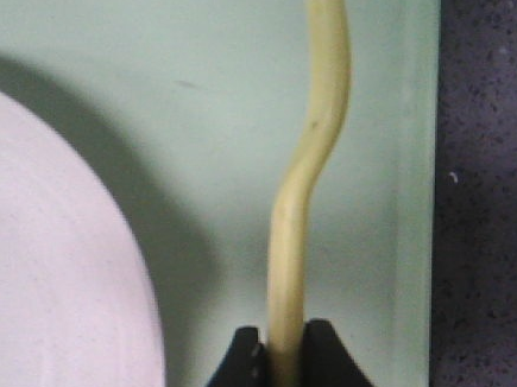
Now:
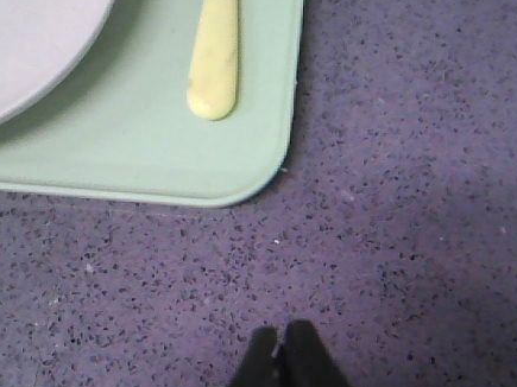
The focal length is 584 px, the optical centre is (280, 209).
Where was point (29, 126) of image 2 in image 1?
out of view
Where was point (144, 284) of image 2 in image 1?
out of view
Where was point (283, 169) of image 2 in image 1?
out of view
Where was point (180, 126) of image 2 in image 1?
out of view
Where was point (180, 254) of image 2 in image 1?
out of view
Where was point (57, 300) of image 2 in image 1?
out of view
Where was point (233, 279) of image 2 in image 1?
out of view
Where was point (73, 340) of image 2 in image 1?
out of view
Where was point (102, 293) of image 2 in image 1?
out of view
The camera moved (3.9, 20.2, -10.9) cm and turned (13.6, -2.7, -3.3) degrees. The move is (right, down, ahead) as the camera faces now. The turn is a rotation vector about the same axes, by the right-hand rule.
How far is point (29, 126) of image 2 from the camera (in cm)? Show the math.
Same point in image 1: out of view, so can't triangulate
Depth ≈ 27.4 cm
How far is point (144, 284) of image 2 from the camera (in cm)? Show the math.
Same point in image 1: out of view, so can't triangulate
Depth ≈ 25.4 cm
